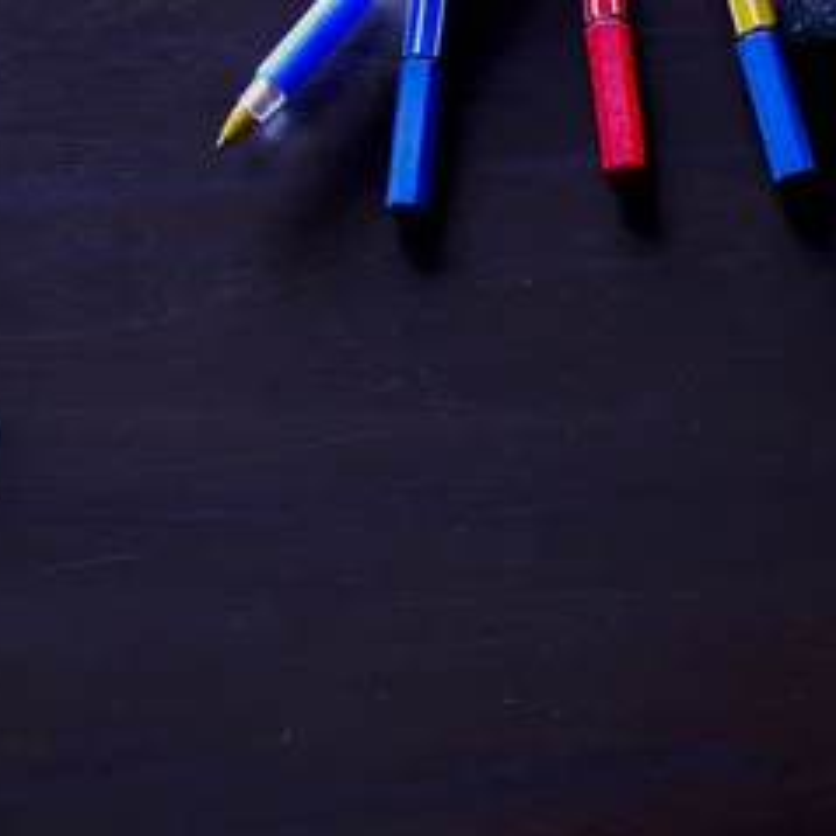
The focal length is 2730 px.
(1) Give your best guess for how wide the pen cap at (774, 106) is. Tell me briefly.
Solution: The real width of the pen cap at (774, 106) is roughly 0.9 cm.
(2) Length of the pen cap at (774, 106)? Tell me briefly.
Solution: Tip to tip, the pen cap at (774, 106) measures about 3.1 cm.
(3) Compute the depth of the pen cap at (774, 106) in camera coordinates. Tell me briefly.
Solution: The range from the camera to the pen cap at (774, 106) is 59.2 cm.
